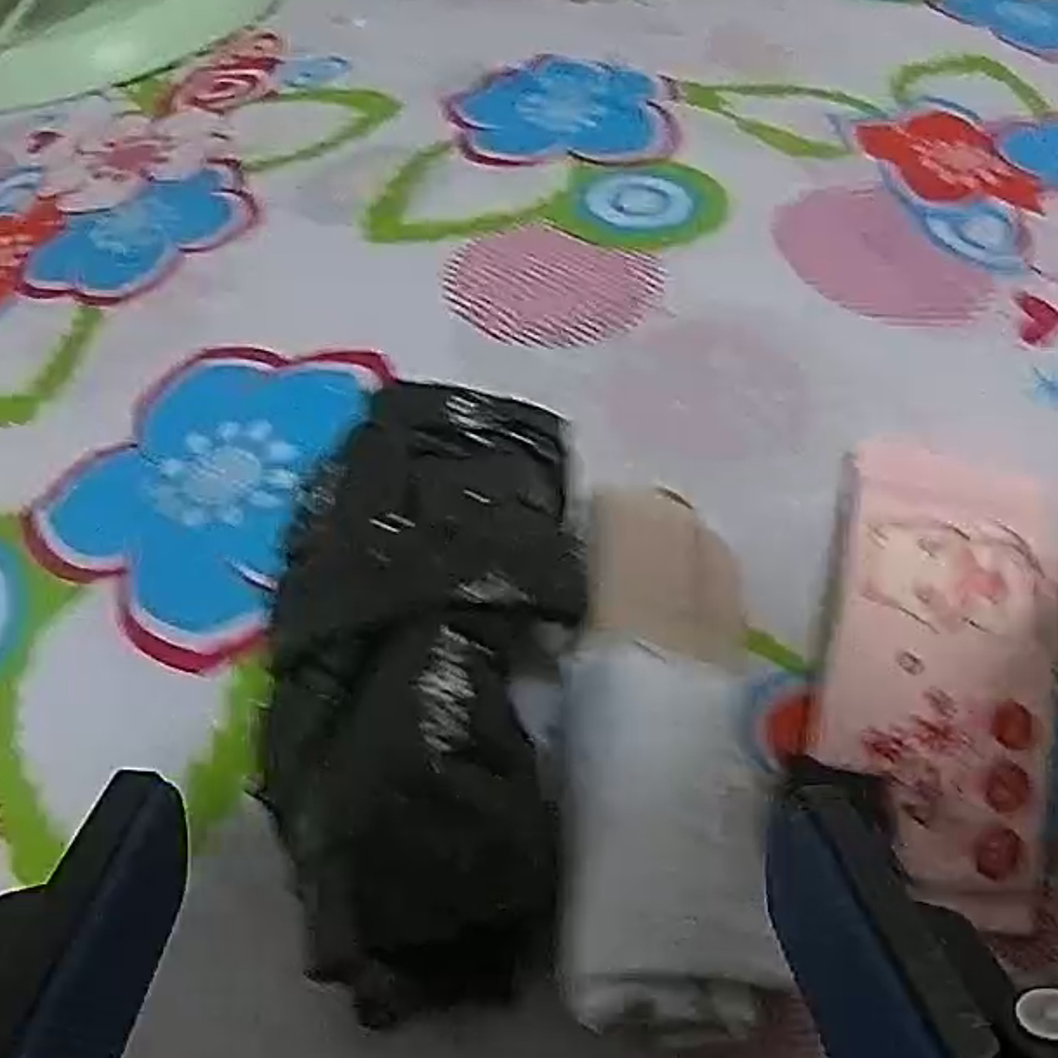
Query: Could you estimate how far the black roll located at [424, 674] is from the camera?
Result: about 14.6 cm
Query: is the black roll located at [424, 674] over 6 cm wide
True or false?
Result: false
